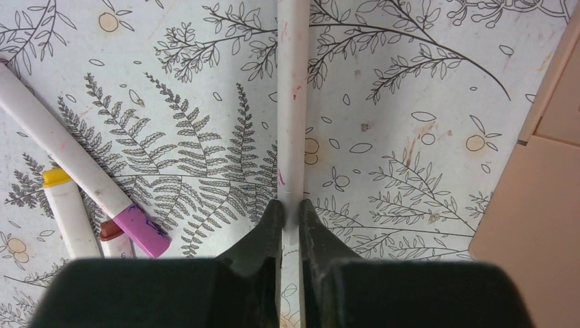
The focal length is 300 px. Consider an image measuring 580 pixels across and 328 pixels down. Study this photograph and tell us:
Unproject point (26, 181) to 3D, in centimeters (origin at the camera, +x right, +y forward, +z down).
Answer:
(-14.2, 15.6, 0.8)

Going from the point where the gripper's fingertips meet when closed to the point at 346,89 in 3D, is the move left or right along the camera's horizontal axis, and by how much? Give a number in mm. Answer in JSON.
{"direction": "right", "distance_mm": 25}

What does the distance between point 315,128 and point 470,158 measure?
7.6 centimetres

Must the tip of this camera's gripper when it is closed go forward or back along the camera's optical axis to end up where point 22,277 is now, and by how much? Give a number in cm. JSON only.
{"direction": "forward", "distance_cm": 2.6}

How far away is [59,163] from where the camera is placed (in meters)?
0.140

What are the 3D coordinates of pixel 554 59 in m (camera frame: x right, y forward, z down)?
(0.113, 0.126, -0.046)

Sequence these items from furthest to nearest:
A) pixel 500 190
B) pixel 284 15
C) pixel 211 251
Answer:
pixel 211 251 > pixel 500 190 > pixel 284 15

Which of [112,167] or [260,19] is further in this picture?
[112,167]

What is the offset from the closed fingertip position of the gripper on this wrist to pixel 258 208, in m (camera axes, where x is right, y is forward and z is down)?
(-0.017, 0.006, 0.003)

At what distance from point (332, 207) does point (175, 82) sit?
3.84 inches

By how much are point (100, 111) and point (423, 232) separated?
17.5 cm

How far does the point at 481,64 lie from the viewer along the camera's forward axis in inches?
5.08

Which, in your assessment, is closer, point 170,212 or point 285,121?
point 285,121

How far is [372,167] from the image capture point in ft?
0.477

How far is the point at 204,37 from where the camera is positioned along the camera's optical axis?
131mm

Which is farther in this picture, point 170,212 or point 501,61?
point 170,212

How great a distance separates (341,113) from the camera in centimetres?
13.8

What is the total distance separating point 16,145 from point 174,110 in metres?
0.087

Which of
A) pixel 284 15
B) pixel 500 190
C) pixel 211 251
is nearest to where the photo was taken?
pixel 284 15

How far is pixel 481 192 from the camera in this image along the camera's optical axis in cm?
14.7

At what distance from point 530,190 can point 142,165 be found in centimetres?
18.1

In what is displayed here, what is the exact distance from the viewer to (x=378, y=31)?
12.7 cm

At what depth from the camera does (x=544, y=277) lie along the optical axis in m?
0.111

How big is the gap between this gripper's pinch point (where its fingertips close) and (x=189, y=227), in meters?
0.059

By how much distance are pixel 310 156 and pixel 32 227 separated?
16.1cm

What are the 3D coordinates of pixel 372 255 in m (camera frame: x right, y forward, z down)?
(0.043, 0.161, 0.048)

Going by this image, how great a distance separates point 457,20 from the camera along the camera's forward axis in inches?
4.88
